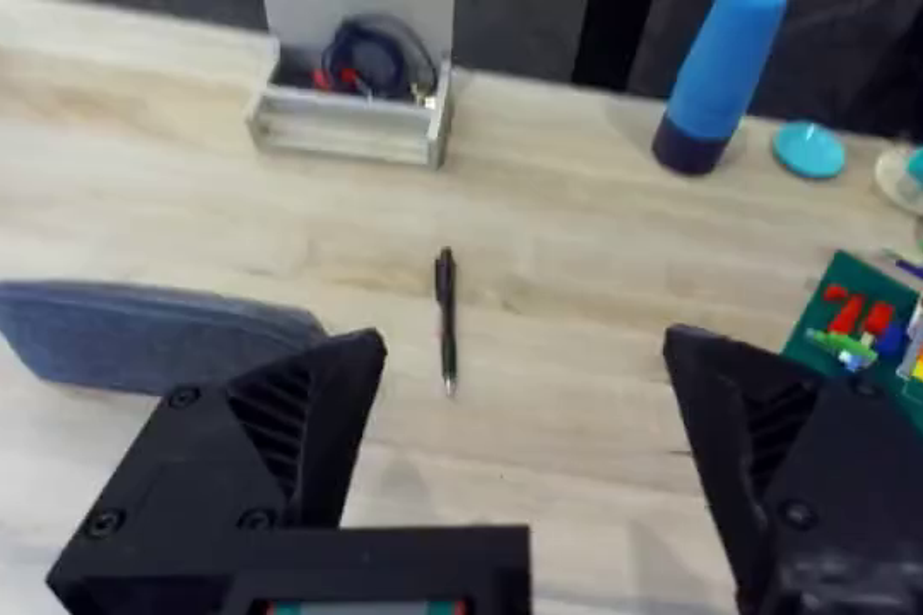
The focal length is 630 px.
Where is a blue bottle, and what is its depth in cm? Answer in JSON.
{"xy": [718, 77], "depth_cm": 56.3}
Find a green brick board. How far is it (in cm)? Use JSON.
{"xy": [913, 386], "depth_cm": 48.2}
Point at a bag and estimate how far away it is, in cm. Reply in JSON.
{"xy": [139, 330], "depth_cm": 41.9}
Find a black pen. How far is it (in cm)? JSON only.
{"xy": [446, 320], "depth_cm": 53.3}
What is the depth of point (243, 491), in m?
0.115
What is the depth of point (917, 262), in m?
0.637
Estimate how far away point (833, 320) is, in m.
0.578
